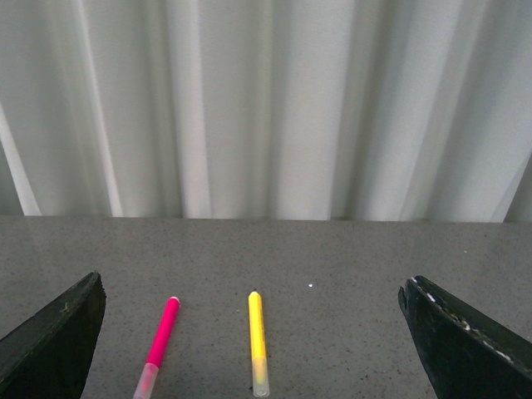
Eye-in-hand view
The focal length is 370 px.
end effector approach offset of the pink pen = 18.0 cm.
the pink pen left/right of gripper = Left.
